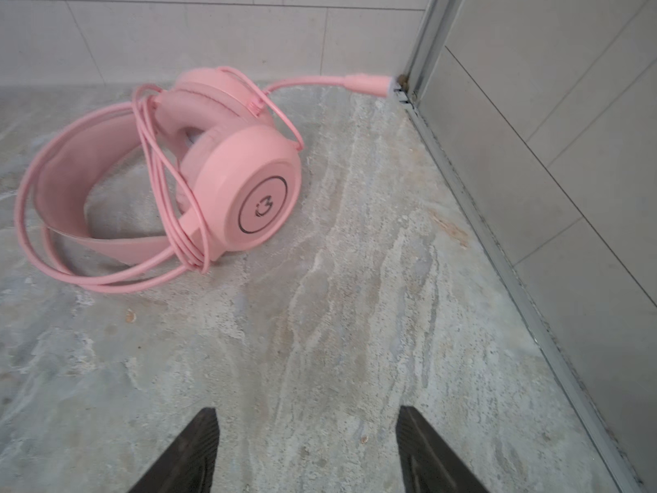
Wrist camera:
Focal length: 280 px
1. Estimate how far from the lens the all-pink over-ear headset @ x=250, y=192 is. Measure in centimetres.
19.8 cm
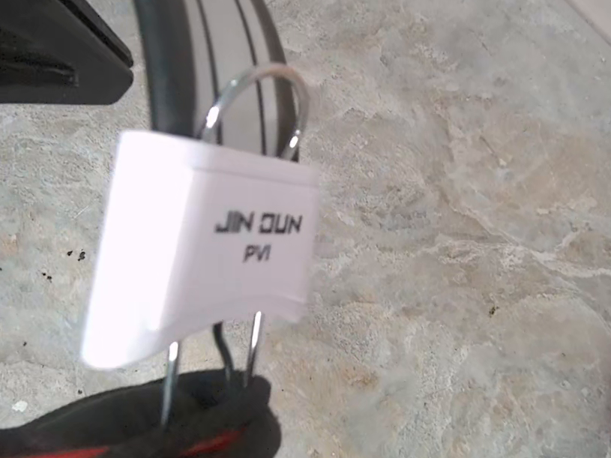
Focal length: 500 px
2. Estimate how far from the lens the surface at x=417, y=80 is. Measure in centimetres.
46.3 cm
